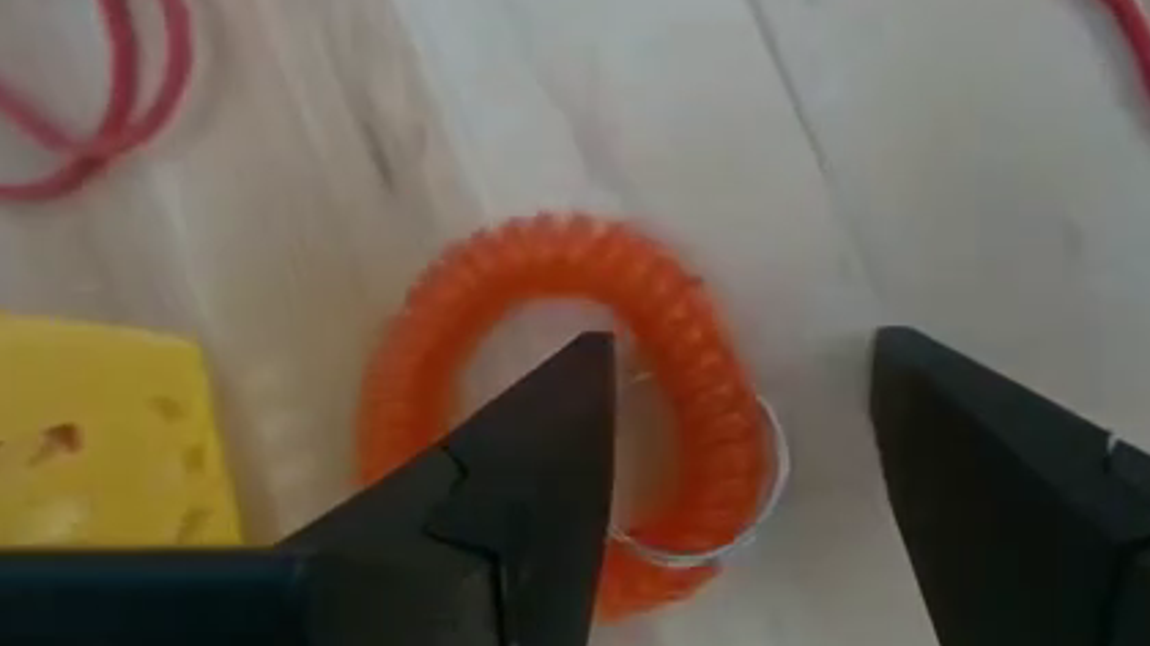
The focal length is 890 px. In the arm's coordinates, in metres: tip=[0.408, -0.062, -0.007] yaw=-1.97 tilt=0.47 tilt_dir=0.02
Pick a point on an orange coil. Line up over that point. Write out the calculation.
Orange coil: at (543, 258)
Going straight down, the gripper lands at: (757, 367)
Gap right in the picture ~ -0.026 m
Gap up in the picture ~ 0.014 m
Picture right, in the arm's axes = (cos(yaw), sin(yaw)) = (cos(-1.97), sin(-1.97)) = (-0.389, -0.921)
Picture up, in the arm's axes = (-sin(yaw), cos(yaw)) = (0.921, -0.389)
Move = gap right * picture right + gap up * picture up = -0.026 * (-0.389, -0.921) + 0.014 * (0.921, -0.389) = (0.023, 0.018) m
New position = tip + move = (0.408, -0.062) + (0.023, 0.018) = (0.431, -0.044) m
Distance to move = sqrt(0.023**2 + 0.018**2) = 0.029 m
Lined up to begin with (within 0.02 m)? 0.029 >= 0.02, so no
